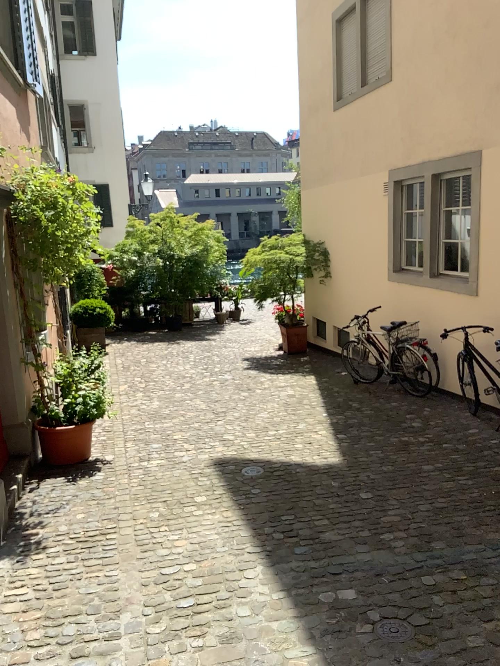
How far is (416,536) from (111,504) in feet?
6.94

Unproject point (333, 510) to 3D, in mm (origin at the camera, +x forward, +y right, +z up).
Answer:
(3869, 572, -1245)

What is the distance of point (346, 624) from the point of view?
2668mm

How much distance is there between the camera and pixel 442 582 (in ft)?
9.71

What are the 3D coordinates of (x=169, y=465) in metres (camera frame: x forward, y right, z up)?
(4.68, -0.69, -1.13)

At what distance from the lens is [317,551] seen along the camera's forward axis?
334cm

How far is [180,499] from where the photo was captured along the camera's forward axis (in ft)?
13.4

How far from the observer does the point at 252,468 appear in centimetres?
462

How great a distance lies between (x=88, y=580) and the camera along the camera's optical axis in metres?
3.13

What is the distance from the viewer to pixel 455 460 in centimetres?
464

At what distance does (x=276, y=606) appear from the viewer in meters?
2.83

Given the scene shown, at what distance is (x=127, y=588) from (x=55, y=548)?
2.28 feet

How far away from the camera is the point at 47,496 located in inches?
166

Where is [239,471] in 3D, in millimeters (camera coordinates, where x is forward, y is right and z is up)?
(4566, -94, -1149)
